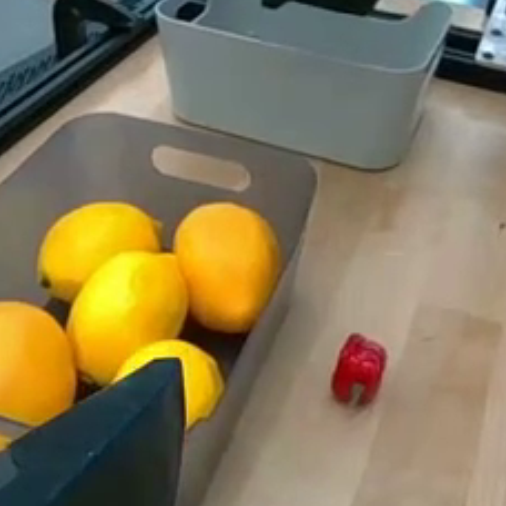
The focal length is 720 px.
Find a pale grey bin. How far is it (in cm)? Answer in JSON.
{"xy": [302, 78], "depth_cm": 47.2}
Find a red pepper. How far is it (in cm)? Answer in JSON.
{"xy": [356, 378], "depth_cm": 34.4}
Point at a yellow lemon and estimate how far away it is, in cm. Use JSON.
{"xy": [105, 229], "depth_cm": 35.9}
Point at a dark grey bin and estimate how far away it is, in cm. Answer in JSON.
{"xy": [96, 163], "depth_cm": 39.6}
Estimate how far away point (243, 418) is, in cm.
34.7
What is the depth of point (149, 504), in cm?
9.0
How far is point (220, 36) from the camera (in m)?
0.473
